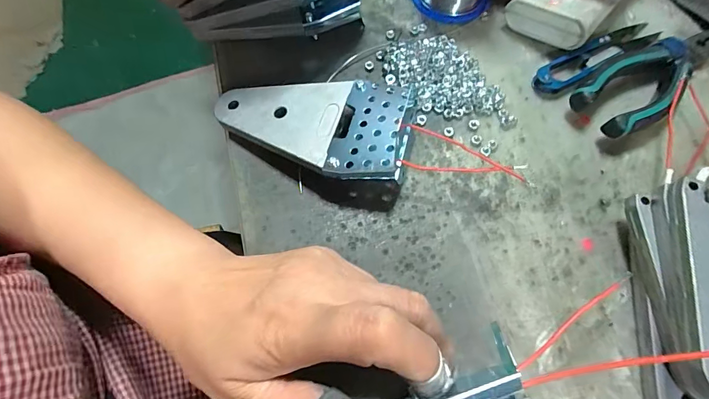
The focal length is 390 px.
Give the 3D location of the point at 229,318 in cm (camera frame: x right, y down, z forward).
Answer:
(-5.2, 5.0, 16.4)

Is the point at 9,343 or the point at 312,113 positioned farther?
the point at 312,113

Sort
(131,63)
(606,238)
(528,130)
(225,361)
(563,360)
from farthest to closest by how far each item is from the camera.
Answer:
(131,63) > (528,130) > (606,238) > (563,360) > (225,361)

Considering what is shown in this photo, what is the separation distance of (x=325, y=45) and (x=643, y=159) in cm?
23.7

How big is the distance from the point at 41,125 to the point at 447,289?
274 millimetres

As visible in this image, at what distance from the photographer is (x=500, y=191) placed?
254 mm

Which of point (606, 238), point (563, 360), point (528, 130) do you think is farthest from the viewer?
point (528, 130)

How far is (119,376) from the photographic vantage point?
0.26m

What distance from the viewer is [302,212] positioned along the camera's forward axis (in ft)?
0.82

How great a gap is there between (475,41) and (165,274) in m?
0.27

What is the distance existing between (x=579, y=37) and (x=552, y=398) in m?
0.24

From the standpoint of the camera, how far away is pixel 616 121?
254 mm

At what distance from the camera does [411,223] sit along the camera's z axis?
0.25m

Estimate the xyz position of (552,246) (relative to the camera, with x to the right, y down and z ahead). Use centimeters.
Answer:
(12.0, 2.8, 23.8)

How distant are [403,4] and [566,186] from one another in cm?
19.5

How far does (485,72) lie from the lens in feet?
0.96

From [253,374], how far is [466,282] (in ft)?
0.43

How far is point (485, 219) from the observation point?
24.6 centimetres

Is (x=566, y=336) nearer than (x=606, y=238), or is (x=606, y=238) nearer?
(x=566, y=336)

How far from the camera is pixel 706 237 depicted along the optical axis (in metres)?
0.19

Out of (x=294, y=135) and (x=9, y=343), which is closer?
(x=9, y=343)

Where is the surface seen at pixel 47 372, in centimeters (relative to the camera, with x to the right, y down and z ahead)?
(-13.9, 7.8, 17.8)

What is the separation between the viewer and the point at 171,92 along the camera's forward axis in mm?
1233
